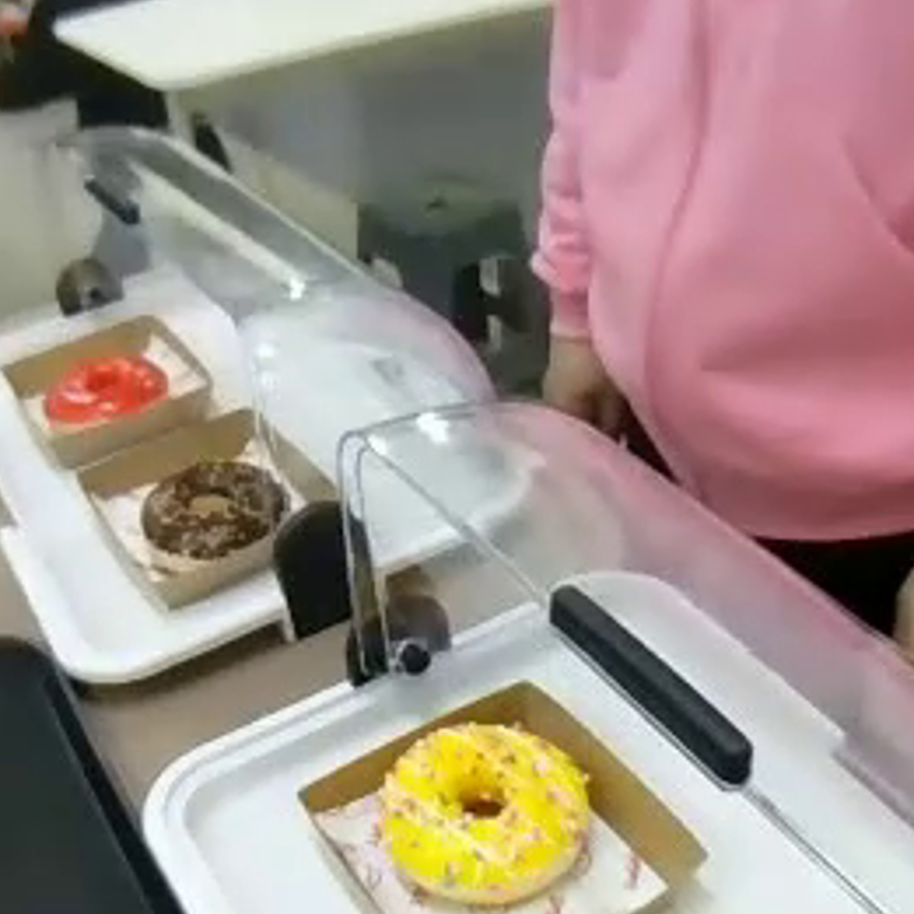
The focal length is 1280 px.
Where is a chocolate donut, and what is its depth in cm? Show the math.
Location: (222, 506)
Edge pixels: (149, 542), (274, 479)
Apparent size = sqrt((274 - 149)**2 + (542 - 479)**2) = 140 px
True size ~ 8.7 cm
Depth = focal length * true size / apparent size = 1280 * 8.7 / 140 = 79.5 cm
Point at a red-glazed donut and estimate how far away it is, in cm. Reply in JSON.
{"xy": [106, 390], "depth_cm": 87.4}
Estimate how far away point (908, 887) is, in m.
0.491
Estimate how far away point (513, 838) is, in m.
0.527
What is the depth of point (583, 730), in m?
0.571
